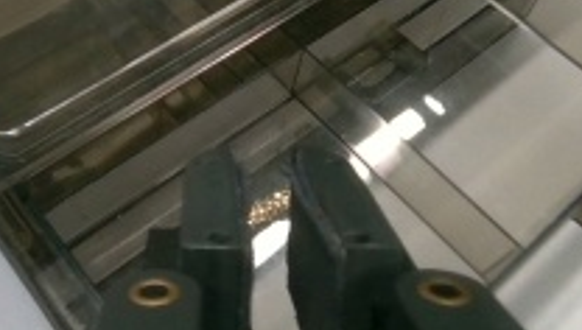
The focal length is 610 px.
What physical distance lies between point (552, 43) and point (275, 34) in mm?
196

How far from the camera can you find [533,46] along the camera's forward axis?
11.28 inches

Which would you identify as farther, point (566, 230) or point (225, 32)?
point (566, 230)

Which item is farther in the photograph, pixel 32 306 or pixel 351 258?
pixel 32 306

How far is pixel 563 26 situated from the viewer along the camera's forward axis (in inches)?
11.61

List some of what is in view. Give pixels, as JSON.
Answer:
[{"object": "thin gold chain", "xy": [267, 208]}]

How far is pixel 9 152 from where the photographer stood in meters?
0.102

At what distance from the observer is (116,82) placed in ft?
0.373

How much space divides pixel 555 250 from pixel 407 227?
0.053 metres

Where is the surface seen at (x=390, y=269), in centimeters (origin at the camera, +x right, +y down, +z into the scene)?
(1.2, 1.3, 7.8)

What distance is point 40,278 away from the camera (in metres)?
0.126

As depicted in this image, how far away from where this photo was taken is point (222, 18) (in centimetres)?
12.7

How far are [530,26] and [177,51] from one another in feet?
0.723

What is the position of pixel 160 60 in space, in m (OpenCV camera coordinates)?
(-0.026, -0.021, 0.118)

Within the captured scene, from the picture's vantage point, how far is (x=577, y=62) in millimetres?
284

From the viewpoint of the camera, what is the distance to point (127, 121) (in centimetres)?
11.7

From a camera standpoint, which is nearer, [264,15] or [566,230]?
[264,15]

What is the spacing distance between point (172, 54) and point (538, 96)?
0.197 m
